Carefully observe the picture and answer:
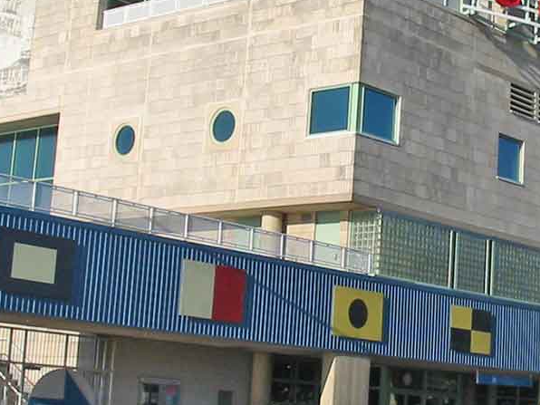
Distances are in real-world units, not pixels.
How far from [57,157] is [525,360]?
56.8ft

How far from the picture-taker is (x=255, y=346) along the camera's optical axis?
34547 millimetres

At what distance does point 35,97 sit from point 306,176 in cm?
1357

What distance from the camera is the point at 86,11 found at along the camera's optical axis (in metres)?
44.6

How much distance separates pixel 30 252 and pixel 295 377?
12.6 m

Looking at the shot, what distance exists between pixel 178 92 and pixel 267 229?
675 centimetres

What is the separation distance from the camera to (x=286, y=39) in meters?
37.9

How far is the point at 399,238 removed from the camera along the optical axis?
36691 mm

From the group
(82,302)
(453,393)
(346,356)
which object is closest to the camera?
(82,302)

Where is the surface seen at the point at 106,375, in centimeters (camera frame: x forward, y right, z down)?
(3307, -415, 441)

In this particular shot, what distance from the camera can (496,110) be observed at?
40161mm

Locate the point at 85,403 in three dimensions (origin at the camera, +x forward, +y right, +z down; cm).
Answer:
(3251, -459, 503)

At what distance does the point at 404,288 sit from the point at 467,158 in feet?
17.0

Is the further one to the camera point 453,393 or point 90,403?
point 453,393

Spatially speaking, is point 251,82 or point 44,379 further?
point 251,82

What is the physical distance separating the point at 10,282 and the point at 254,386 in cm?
1082

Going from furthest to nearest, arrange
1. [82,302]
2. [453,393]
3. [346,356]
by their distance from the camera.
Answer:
[453,393] > [346,356] > [82,302]

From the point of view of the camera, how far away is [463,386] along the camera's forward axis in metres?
42.3

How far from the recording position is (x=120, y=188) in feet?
137

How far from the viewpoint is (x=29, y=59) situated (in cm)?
4641

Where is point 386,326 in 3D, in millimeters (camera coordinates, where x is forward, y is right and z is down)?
(35723, 3281, 3496)

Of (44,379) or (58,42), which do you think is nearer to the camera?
(44,379)

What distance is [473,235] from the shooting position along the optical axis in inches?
1543
